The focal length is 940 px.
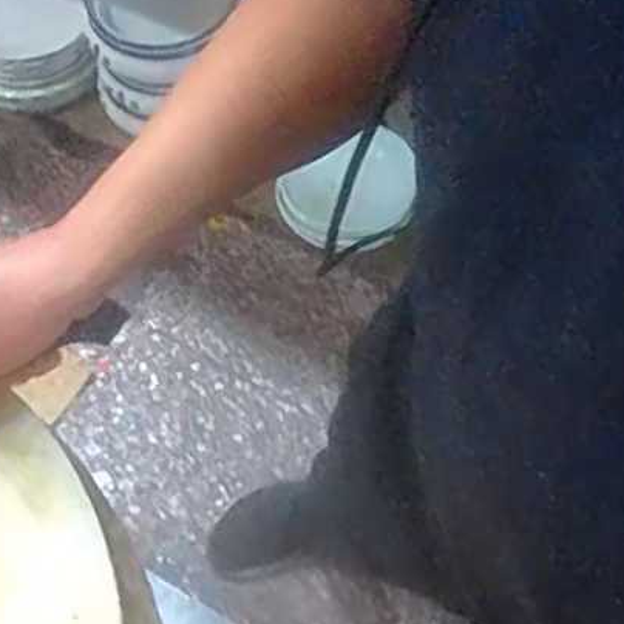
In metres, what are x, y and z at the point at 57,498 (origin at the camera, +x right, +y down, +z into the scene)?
(-0.152, 0.109, 0.564)

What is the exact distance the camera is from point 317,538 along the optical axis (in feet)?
4.691

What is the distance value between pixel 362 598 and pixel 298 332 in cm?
41.6

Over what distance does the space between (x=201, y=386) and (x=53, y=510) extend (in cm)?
94.4

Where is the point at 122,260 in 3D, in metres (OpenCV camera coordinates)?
(-0.106, -0.029, 0.517)

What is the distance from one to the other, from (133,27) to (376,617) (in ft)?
2.915

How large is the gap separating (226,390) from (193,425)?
75 millimetres

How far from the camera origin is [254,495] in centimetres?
143.4

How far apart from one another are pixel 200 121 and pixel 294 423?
101.6 cm

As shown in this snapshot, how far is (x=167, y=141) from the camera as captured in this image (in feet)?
1.664

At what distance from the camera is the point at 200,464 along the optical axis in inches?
57.49

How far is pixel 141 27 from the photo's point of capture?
1.244 m

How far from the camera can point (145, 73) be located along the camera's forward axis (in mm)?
1266

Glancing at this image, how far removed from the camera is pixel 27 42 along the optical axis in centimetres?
137.1

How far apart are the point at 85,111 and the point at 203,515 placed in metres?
0.640

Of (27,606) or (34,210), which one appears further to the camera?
(34,210)

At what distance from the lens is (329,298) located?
1.588 metres

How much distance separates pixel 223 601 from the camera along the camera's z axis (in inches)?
53.86

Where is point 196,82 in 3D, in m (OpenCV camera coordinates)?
(-0.064, -0.126, 0.502)
